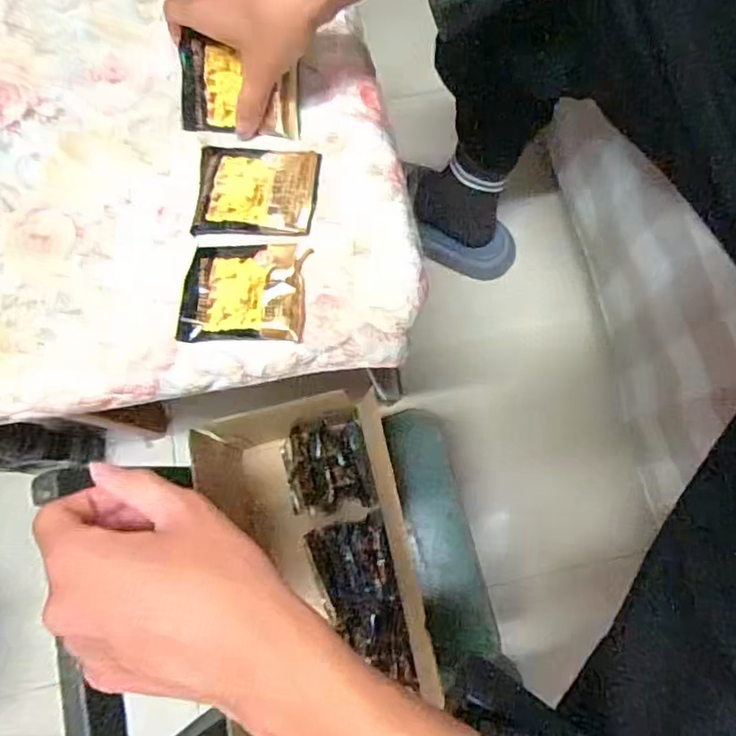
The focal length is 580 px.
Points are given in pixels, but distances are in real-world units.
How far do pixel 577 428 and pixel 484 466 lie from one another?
156 mm

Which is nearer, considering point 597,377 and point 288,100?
point 288,100

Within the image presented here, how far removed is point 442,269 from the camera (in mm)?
904

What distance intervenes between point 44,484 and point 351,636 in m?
0.269

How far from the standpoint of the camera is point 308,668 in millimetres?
252

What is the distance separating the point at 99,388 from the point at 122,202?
0.151m

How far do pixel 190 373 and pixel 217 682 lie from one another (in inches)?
9.20

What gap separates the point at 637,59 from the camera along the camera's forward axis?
0.429m

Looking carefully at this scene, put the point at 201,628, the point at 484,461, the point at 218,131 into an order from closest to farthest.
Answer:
the point at 201,628 → the point at 218,131 → the point at 484,461

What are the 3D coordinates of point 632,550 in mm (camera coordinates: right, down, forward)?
(376, 257, 792)

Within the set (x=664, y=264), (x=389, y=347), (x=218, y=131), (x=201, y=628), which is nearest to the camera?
(x=201, y=628)

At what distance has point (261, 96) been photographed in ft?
1.440

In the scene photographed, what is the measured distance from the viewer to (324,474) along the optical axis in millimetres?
549

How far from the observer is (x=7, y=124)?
51.6 centimetres

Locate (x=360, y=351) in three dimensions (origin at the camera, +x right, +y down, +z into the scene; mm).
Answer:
(-3, -13, 437)

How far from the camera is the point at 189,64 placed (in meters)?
0.472

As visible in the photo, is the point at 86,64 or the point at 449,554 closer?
the point at 86,64

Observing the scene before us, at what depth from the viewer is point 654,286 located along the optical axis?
0.597 m

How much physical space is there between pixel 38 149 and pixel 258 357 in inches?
10.38

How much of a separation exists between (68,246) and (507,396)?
61.8cm

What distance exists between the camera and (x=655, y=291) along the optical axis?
0.596 metres

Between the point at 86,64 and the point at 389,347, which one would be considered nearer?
the point at 389,347

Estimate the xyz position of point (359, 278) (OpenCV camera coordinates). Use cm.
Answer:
(-0.4, -6.8, 44.4)
